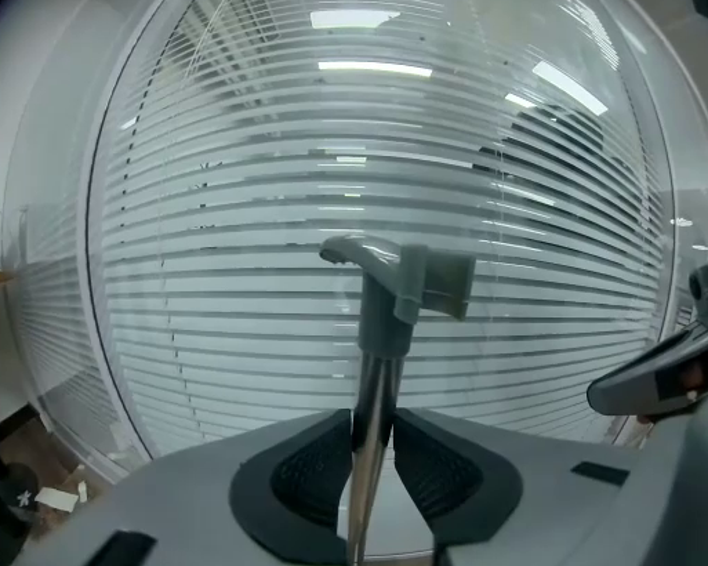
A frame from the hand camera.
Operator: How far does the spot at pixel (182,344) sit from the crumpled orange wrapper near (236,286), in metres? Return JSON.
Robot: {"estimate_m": null}
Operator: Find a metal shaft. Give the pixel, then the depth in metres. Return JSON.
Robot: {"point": [369, 409], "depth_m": 0.087}
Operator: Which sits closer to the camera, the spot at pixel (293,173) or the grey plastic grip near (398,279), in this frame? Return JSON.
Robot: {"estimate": "grey plastic grip near (398,279)"}
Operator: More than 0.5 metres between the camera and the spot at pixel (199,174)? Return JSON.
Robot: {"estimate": false}
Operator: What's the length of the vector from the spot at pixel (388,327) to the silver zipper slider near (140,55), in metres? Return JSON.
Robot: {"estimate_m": null}
